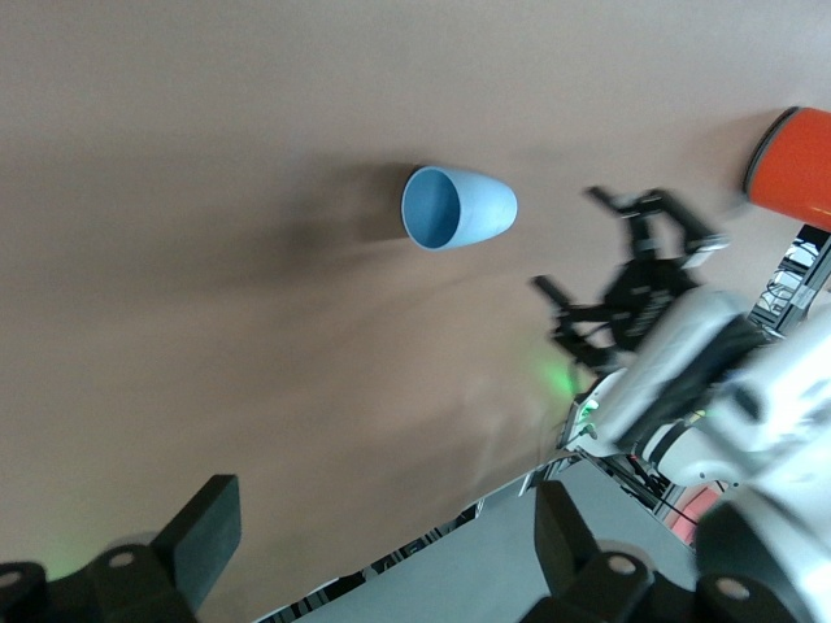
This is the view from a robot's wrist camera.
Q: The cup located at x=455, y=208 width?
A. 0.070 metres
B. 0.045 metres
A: A
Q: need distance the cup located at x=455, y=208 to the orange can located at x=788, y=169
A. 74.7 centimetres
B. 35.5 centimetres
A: A
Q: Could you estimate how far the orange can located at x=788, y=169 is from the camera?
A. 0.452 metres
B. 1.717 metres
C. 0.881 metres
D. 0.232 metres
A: C
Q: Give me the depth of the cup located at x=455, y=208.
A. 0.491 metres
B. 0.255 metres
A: A
